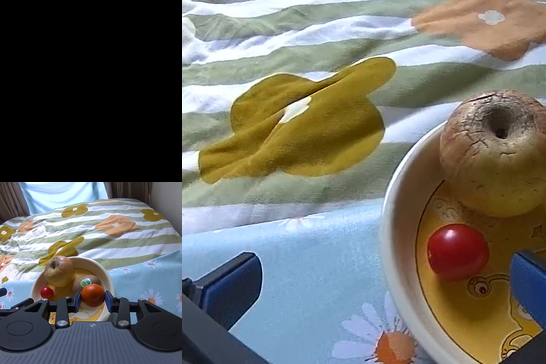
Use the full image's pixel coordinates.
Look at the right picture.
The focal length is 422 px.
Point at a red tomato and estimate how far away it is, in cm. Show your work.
Position in the image: (458, 251)
Opposite edges: (448, 224), (466, 278)
Span in the image = sqrt((466 - 448)^2 + (278 - 224)^2) = 57 px
Actual span ≈ 3.1 cm
Depth = focal length * actual span / span in the image = 422 * 3.1 / 57 = 23.0 cm
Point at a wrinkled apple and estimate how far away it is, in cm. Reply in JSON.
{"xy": [500, 153], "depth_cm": 20.7}
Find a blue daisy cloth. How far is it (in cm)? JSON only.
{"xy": [307, 262], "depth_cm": 24.1}
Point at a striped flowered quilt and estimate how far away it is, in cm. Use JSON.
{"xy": [278, 53], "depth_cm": 68.8}
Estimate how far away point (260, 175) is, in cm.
49.9
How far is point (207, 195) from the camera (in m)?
0.48
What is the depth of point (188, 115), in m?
0.60
